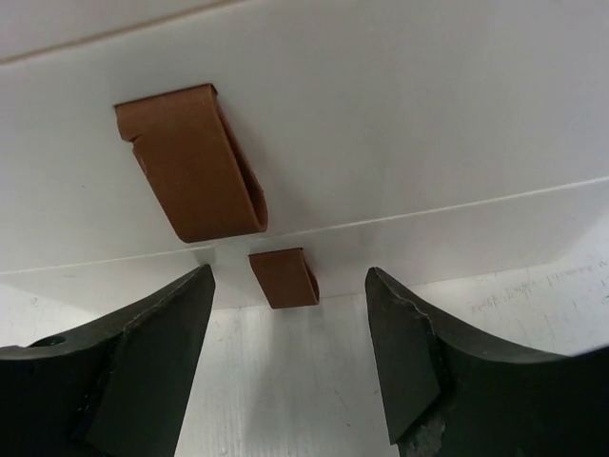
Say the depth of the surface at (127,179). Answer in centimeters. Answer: 9.0
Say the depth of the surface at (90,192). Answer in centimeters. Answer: 9.5
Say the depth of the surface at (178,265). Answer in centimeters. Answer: 14.0
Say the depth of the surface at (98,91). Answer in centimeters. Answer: 6.6
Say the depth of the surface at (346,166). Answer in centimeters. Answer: 9.1
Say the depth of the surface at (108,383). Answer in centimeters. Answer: 7.0
